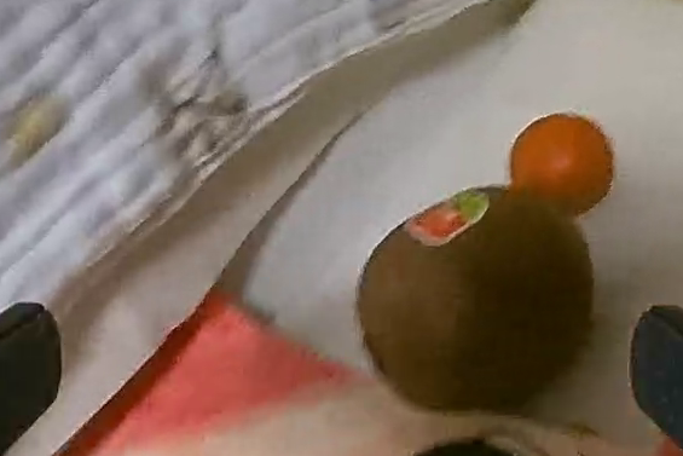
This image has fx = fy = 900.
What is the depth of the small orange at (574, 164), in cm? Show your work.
Physical size ~ 3.4 cm
Edges: (516, 138), (612, 181)
Size in the image = sqrt((612 - 516)**2 + (181 - 138)**2) = 105 px
Distance from the camera = focal length * physical size / size in the image = 900 * 3.4 / 105 = 29.1 cm
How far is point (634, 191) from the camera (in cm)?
27.3
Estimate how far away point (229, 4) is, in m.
0.256
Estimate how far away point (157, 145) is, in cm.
24.1
